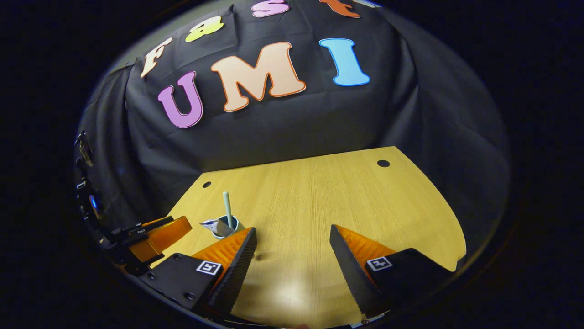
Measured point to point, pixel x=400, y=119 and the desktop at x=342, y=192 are 453 mm apart.
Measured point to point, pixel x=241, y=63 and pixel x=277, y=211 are 637 mm apart.
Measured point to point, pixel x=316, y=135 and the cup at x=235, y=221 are 468 mm apart.
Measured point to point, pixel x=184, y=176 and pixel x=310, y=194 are 754 mm apart.
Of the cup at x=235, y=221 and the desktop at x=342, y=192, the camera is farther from the desktop.
